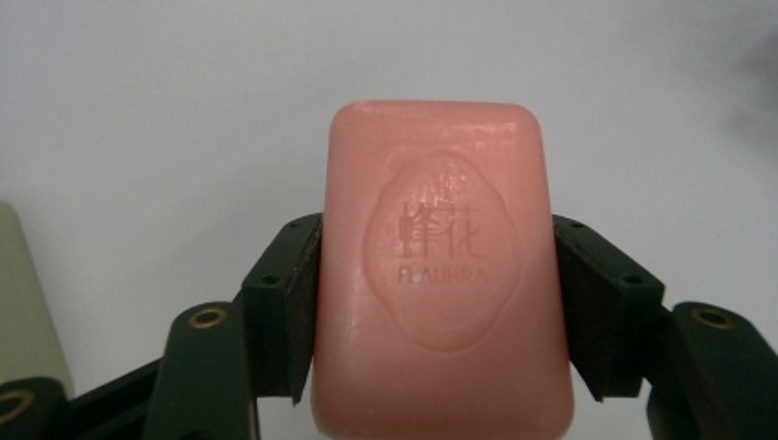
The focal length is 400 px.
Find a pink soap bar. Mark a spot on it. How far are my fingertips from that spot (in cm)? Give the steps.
Where the fingertips would meet: pixel (425, 242), depth ≈ 11.2 cm
Pink soap bar: pixel (441, 365), depth ≈ 7.3 cm
Forward = object depth - fingertip depth = 7.3 - 11.2 = -3.9 cm
Right of the fingertips ≈ -0.1 cm
Down from the fingertips ≈ 2.0 cm
Total distance = √(forward² + right² + down²) = √((-3.9)² + (-0.1)² + 2.0²) = 4.4 cm
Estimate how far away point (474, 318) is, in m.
0.075
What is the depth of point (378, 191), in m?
0.082
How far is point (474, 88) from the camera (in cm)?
22.4
